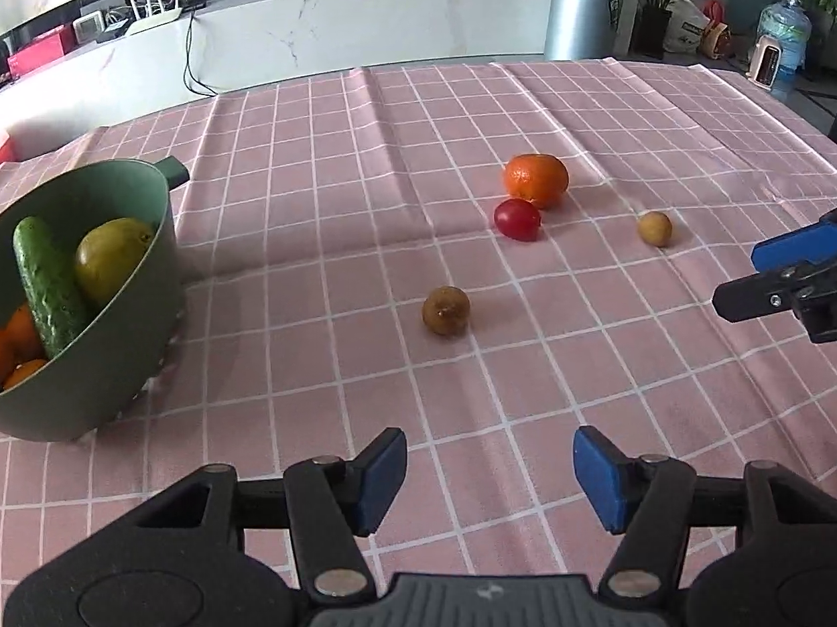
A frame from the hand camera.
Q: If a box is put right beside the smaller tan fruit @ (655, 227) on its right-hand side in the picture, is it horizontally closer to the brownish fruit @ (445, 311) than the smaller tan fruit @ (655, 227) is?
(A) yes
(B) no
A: (B) no
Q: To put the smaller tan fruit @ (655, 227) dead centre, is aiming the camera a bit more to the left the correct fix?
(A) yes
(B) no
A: (B) no
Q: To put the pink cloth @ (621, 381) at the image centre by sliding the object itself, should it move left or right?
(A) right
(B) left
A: (B) left
